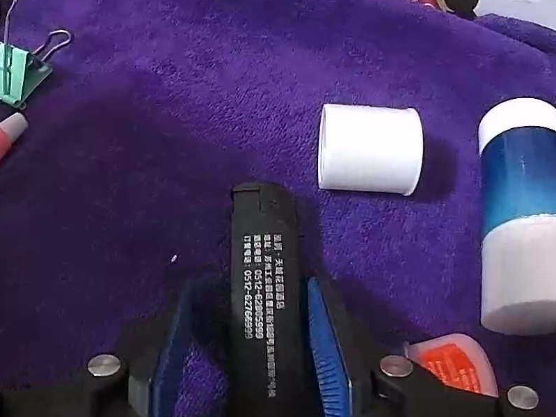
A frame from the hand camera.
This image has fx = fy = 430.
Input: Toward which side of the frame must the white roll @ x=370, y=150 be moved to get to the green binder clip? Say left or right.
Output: left
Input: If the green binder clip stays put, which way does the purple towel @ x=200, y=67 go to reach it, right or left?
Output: left
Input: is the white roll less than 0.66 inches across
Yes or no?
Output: no
